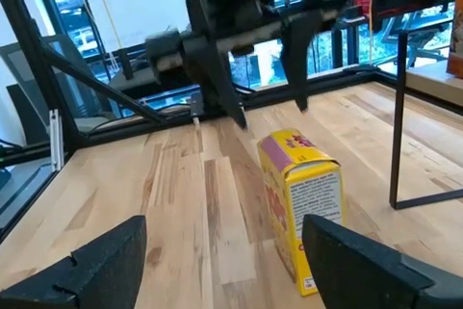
<question>Which vertical line of a 3x3 composition grid lies closer to the thin black metal post at (x=402, y=37): right or left?
(A) left
(B) right</question>
<answer>(B)</answer>
<question>If you push the thin black metal post at (x=402, y=37) sideways from its right side, as seen from the camera, does it move toward the gripper or away from the gripper?
(A) away from the gripper
(B) toward the gripper</question>
<answer>(B)</answer>
